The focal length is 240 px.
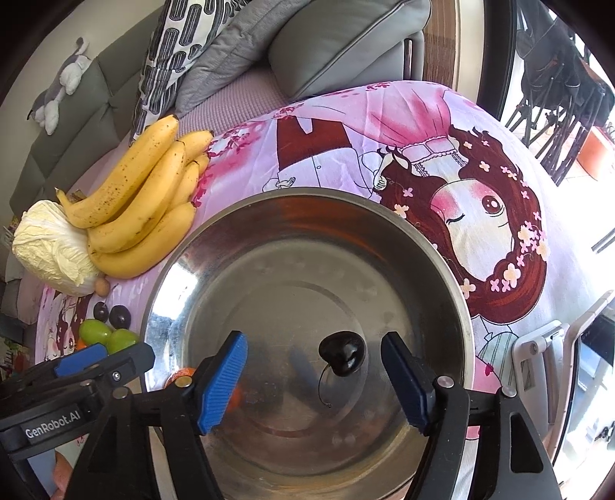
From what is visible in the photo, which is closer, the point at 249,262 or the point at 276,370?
the point at 276,370

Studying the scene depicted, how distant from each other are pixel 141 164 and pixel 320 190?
0.180 m

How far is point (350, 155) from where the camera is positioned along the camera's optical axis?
0.693ft

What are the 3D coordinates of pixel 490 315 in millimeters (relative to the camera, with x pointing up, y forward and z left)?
(-31, 125, -121)

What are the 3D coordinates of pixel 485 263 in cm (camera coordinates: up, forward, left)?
(0.5, 13.8, -12.6)

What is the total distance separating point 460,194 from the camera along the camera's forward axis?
162 mm

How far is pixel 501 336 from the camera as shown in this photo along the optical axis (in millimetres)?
119

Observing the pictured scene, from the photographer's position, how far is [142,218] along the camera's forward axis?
7.40 inches

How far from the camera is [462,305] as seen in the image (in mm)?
109

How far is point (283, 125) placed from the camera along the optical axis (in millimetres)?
264

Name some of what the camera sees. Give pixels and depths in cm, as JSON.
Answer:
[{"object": "glossy dark cherry", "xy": [343, 357], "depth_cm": 12.7}]

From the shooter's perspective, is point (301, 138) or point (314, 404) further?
point (301, 138)

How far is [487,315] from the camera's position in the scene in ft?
0.412

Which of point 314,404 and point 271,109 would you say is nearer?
point 314,404

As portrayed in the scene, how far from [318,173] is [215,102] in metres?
0.338

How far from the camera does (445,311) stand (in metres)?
0.118

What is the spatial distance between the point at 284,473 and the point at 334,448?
0.043m

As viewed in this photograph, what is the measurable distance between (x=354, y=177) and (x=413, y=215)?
0.066m
